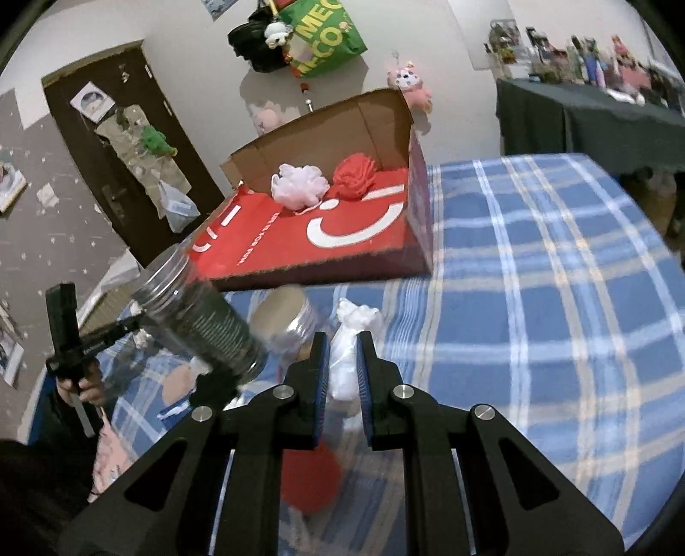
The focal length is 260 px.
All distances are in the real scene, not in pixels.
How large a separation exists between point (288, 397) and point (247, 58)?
136.2 centimetres

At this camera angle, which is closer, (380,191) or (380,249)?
(380,249)

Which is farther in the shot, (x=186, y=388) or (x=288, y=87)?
(x=288, y=87)

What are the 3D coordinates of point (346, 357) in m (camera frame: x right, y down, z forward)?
(0.003, 0.039, 0.118)

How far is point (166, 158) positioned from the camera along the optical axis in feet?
4.125

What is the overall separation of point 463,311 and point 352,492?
0.147 m

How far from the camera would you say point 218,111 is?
1267mm

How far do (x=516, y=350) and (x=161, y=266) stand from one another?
0.244 metres

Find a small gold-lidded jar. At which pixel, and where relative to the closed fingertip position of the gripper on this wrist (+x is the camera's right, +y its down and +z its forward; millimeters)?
(291,321), offset (-26, -11, 6)

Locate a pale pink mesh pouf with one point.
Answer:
(300, 182)

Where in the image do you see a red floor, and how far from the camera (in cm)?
(343,240), 31.3 cm

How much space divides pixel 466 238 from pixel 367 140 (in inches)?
9.75

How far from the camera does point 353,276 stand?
0.784ft

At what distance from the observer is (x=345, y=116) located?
36.5cm

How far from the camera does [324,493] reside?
120 mm

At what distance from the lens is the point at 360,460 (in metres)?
0.132

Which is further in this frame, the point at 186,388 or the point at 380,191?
the point at 380,191

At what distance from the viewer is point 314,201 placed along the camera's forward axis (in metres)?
0.404

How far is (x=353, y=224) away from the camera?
0.331 metres

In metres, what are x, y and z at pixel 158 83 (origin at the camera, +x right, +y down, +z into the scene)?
(-1.249, -1.301, 1.124)

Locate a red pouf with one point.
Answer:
(355, 175)
